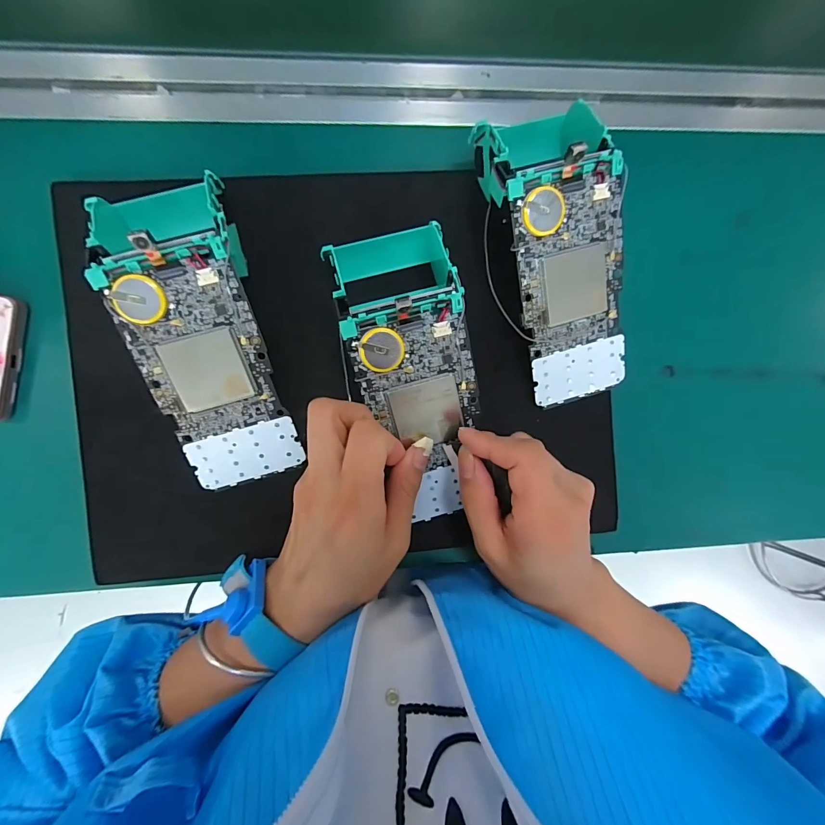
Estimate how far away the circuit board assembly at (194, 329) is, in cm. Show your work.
Edges: (143, 196), (231, 486)
Physical size ~ 17.6 cm
Size in the image = sqrt((231 - 143)**2 + (486 - 196)**2) = 303 px
Focal length ~ 380 px
Distance = focal length * physical size / size in the image = 380 * 17.6 / 303 = 22.1 cm
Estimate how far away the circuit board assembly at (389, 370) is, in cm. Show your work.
Edges: (384, 234), (436, 518)
Physical size ~ 17.5 cm
Size in the image = sqrt((436 - 384)**2 + (518 - 234)**2) = 289 px
Distance = focal length * physical size / size in the image = 380 * 17.5 / 289 = 23.0 cm
